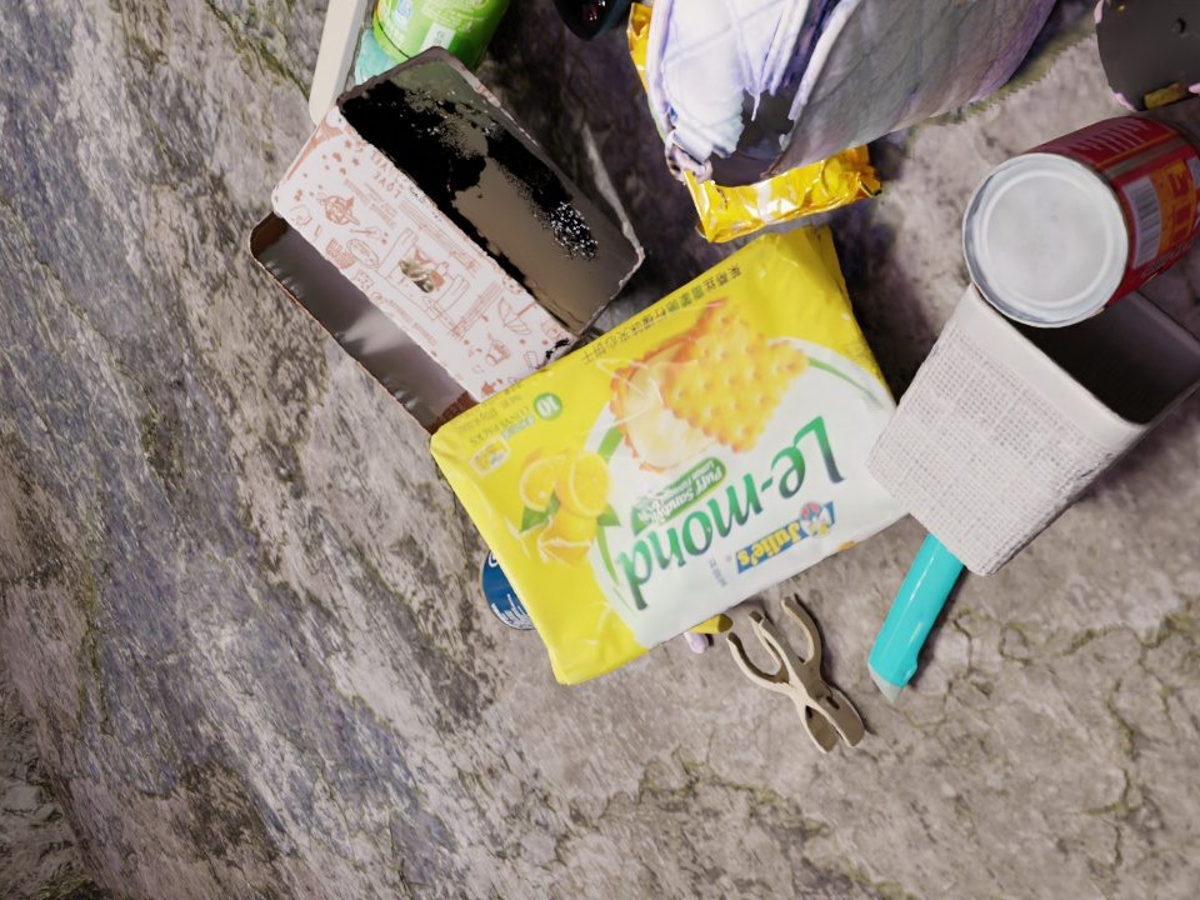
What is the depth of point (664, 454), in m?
0.568
